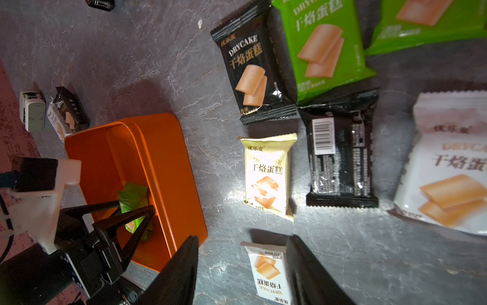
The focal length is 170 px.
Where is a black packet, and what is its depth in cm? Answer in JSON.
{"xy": [337, 121], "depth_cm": 12.7}
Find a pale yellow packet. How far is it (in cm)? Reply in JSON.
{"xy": [267, 151], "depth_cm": 15.7}
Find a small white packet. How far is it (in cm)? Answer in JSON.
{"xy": [266, 255], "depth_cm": 19.1}
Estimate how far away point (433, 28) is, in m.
0.09
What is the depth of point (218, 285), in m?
0.27
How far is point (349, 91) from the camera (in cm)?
12.9
